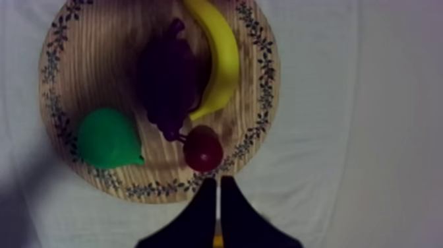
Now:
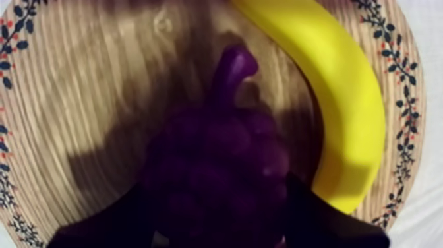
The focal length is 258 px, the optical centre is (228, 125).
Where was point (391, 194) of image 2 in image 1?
[259, 114]
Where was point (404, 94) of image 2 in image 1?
[263, 56]
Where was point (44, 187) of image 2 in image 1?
[76, 73]
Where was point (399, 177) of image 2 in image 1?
[263, 104]
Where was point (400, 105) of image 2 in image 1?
[260, 62]
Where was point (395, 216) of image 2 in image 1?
[264, 132]
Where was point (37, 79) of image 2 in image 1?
[92, 19]
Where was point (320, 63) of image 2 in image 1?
[210, 29]
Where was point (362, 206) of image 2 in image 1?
[239, 116]
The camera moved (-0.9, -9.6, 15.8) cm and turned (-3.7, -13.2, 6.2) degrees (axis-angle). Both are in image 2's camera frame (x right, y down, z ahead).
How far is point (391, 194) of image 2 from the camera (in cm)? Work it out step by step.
Same point in image 1: (259, 114)
Lens distortion: too large to triangulate
Estimated depth ≈ 16.0 cm
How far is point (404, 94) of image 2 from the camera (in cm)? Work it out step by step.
Same point in image 1: (263, 56)
Lens distortion: too large to triangulate
Estimated depth ≈ 13.7 cm
